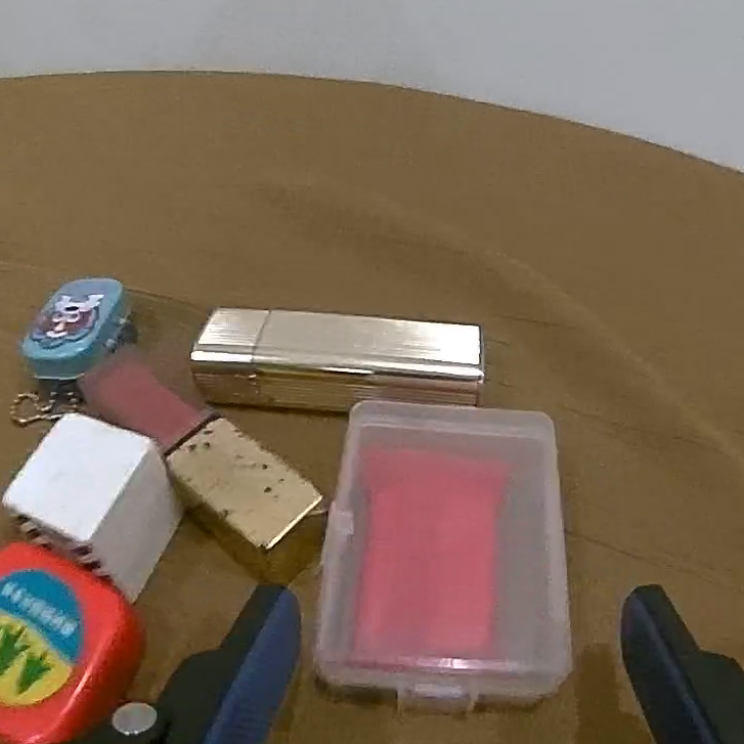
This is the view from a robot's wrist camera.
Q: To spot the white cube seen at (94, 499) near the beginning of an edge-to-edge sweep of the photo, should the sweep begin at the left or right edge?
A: left
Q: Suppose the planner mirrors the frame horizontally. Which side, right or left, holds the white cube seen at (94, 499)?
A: right
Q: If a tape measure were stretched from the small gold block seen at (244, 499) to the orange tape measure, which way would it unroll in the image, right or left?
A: left
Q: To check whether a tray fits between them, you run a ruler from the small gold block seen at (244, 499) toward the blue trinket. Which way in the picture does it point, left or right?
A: left
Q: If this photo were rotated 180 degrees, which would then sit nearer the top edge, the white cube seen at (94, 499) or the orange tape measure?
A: the orange tape measure
